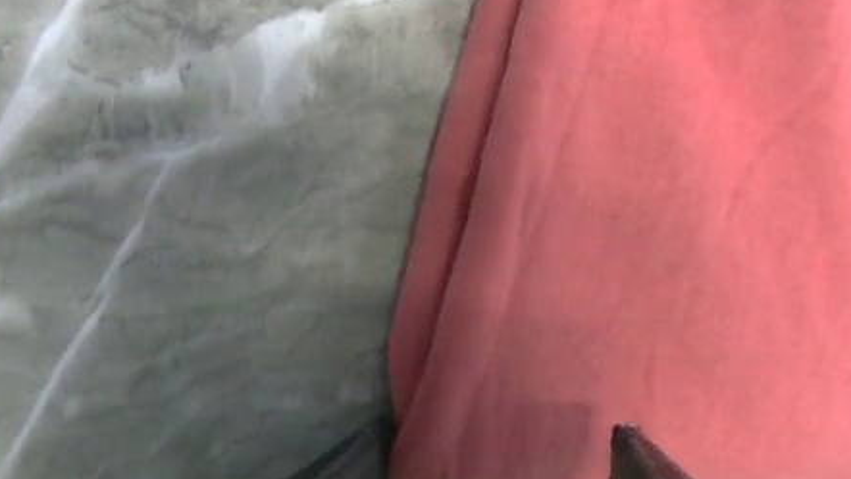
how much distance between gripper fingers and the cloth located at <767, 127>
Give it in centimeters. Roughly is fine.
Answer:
10
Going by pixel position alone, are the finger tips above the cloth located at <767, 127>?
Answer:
no
